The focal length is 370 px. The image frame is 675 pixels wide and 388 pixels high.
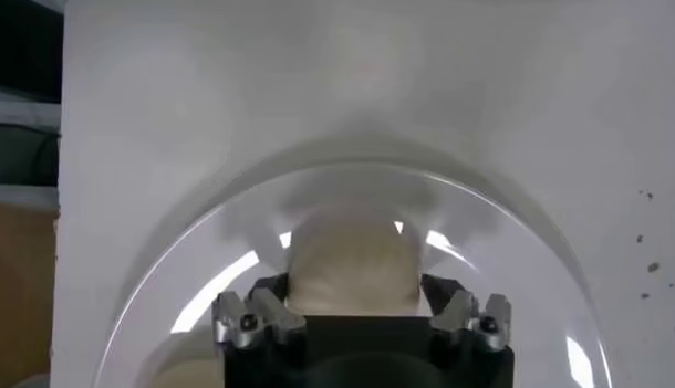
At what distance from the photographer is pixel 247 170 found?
0.792 ft

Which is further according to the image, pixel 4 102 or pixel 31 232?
pixel 31 232

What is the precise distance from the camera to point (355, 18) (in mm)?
246

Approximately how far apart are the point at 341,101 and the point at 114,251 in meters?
0.178

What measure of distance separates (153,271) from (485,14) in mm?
267

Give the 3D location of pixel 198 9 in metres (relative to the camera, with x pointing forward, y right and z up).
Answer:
(0.244, -0.092, 0.122)

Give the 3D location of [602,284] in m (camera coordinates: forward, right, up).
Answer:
(0.251, 0.184, -0.063)

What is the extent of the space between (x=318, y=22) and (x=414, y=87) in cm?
7.8

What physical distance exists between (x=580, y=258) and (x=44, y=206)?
0.952 meters

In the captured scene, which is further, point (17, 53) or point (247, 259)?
point (17, 53)

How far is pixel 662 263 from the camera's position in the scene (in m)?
0.252

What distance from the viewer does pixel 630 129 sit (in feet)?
0.819

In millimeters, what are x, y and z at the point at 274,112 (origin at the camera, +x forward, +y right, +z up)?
(243, -41, 54)

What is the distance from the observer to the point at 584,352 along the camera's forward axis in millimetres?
234

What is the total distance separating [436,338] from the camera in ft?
0.488

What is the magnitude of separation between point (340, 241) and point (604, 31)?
22.9 cm

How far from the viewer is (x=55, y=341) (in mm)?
233

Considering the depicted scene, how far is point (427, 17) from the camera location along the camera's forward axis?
0.247m

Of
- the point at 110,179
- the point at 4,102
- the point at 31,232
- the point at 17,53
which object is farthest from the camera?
the point at 31,232

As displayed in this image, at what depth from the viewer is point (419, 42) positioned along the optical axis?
0.808ft

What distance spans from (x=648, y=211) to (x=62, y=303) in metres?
0.399

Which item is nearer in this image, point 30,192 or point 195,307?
point 195,307

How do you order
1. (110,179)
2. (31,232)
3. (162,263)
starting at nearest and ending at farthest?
1. (162,263)
2. (110,179)
3. (31,232)
